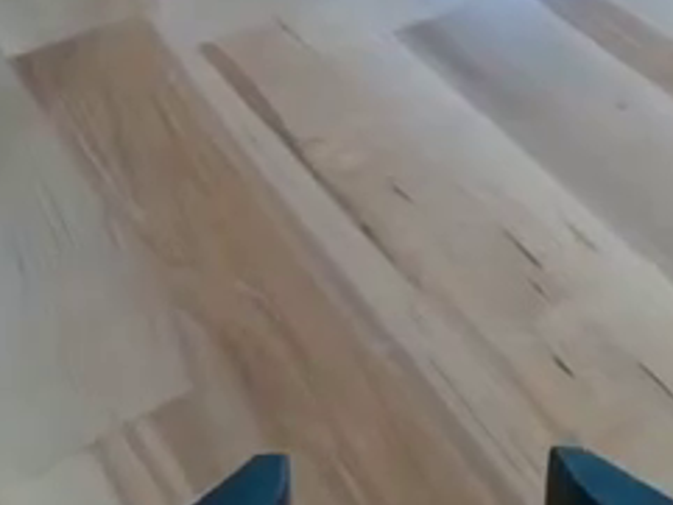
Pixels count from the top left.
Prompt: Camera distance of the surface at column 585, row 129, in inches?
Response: 8.7 in

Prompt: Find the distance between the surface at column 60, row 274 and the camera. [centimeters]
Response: 18.9 cm

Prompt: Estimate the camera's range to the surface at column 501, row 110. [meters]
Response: 0.227 m

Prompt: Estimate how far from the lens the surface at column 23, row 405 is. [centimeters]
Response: 16.7 cm

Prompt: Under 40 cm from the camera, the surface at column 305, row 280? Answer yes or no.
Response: yes

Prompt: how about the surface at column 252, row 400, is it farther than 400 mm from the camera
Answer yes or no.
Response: no

